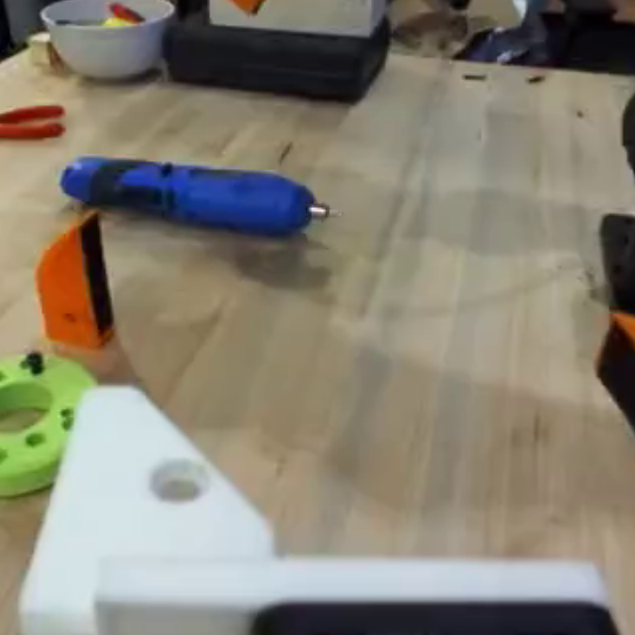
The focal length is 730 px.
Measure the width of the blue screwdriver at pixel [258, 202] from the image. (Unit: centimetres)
About 4.3 cm across.
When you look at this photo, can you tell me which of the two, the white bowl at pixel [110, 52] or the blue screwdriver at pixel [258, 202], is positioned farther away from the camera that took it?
My answer is the white bowl.
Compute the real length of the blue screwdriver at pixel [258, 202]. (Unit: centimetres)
Around 21.8 cm long.
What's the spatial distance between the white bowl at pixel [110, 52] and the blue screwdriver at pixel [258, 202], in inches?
15.1 in
